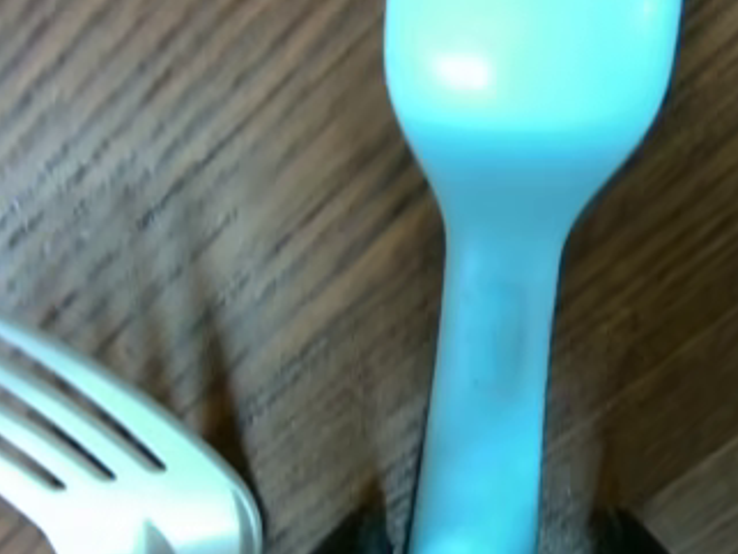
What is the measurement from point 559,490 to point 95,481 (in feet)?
0.19

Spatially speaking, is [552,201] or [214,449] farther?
[214,449]

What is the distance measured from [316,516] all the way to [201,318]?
1.17 inches

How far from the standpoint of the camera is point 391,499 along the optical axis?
95mm

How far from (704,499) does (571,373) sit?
26mm

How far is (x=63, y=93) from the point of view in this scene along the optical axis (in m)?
0.08

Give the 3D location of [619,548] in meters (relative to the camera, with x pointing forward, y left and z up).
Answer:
(0.078, -0.027, -0.030)

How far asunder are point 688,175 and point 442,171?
0.03m

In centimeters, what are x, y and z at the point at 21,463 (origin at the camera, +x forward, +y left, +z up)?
(9.8, 4.1, -2.3)

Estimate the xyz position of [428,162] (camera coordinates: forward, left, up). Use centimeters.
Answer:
(7.2, -0.6, 1.1)

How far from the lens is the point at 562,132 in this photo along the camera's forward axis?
2.64 inches

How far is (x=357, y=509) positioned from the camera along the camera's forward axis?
9.2cm

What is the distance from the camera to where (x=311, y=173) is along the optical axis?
0.267ft

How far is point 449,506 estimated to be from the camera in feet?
0.28

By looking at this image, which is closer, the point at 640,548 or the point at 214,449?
the point at 640,548

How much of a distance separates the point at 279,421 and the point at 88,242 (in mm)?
29

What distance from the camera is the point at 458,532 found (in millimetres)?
85

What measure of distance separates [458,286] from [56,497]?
0.06 metres

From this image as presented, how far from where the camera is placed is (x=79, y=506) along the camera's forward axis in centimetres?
9.7

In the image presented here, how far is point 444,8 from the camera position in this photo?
0.218 ft
